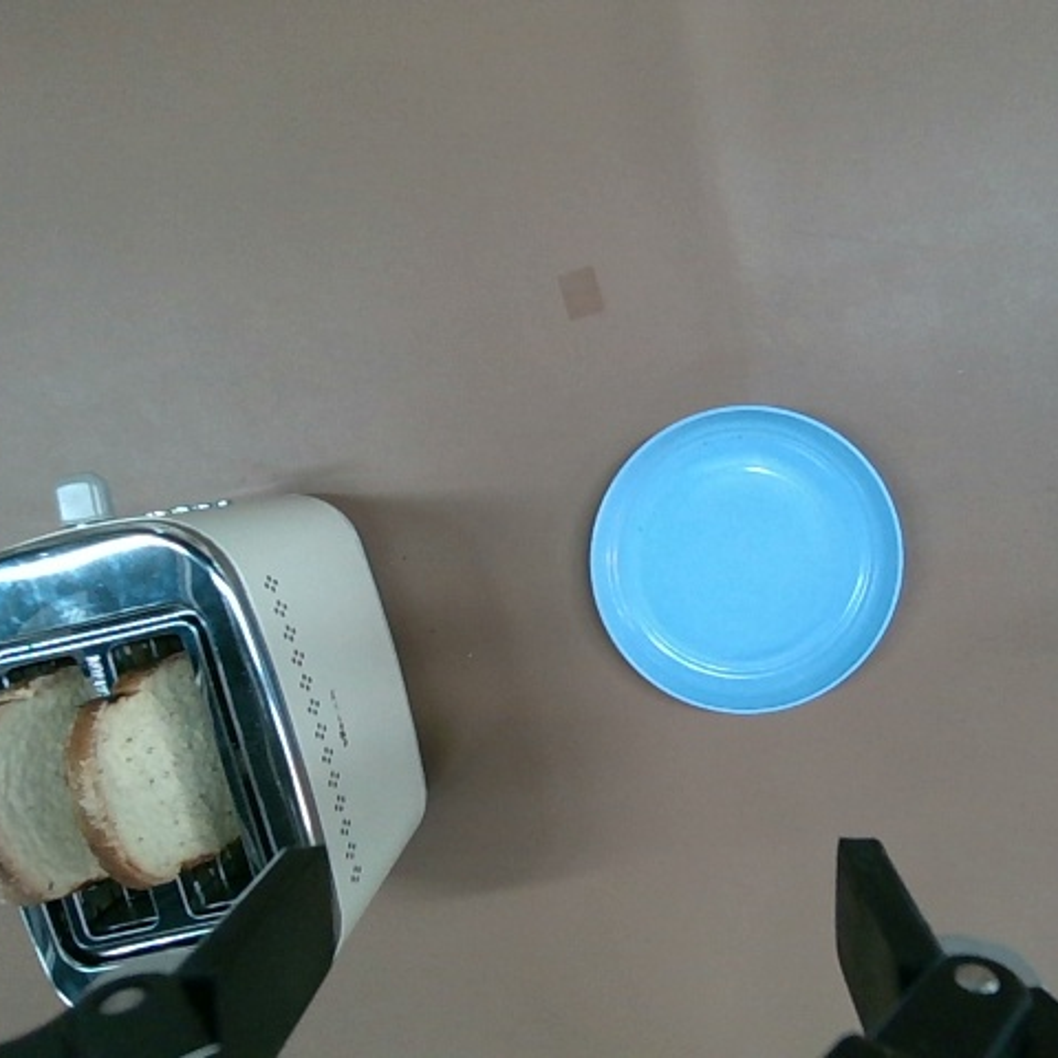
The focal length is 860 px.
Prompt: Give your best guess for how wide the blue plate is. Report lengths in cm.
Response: 19.9

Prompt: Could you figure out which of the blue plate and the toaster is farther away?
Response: blue plate

